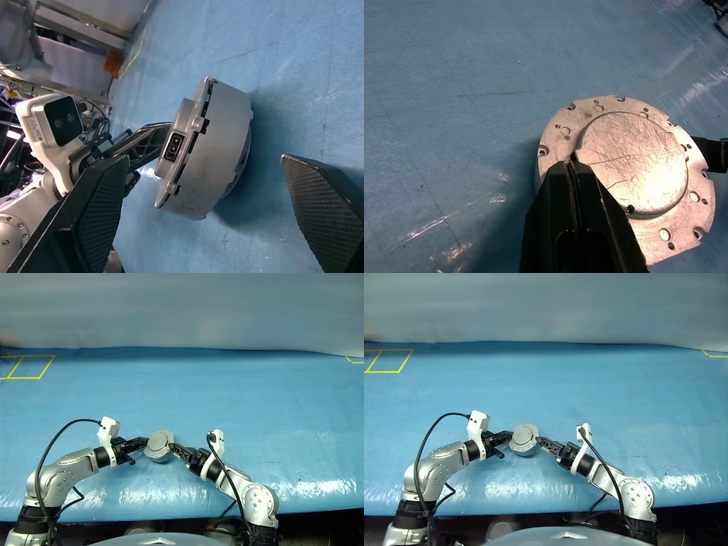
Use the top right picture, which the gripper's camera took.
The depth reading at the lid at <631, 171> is 10.7 centimeters.
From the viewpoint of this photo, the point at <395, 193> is 10.5 centimeters away.
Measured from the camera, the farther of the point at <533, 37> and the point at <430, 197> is the point at <533, 37>.
